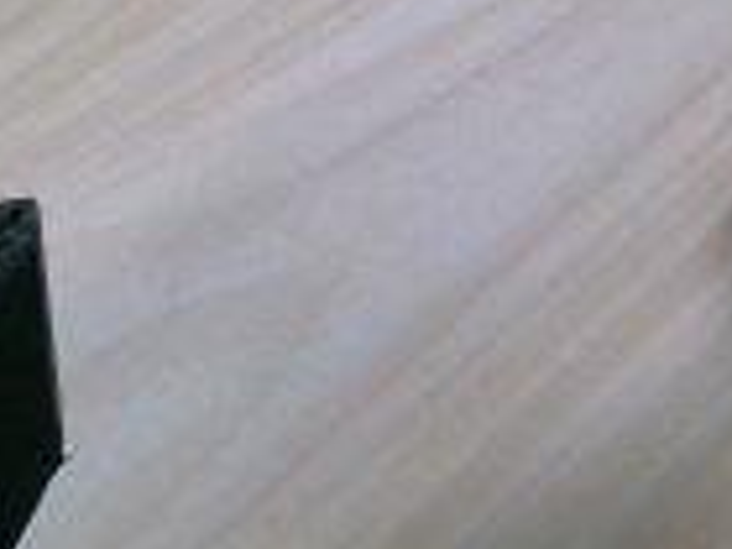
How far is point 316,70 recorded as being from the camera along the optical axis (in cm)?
16.6

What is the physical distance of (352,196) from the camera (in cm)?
15.9

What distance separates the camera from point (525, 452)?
0.145 metres

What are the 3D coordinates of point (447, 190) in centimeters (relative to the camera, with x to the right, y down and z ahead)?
(1.2, -1.2, 15.7)

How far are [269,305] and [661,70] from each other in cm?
6.5

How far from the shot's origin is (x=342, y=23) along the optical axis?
0.168 m

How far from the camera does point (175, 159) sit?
0.164m

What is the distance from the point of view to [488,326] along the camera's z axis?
151 mm

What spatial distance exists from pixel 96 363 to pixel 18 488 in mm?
65

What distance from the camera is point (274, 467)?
0.488 ft

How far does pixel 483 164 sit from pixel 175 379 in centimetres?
5.1

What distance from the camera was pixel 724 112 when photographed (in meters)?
0.156

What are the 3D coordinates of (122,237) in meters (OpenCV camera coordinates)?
(-0.033, -0.005, 0.161)

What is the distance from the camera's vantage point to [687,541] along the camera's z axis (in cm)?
13.9

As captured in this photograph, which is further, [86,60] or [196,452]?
[86,60]

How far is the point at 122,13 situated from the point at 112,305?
1.81 inches

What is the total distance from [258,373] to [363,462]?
18 millimetres

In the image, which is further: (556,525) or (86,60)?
(86,60)

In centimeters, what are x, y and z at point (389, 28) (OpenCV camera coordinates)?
(0.4, -3.6, 16.6)

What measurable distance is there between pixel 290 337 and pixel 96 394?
0.086 feet
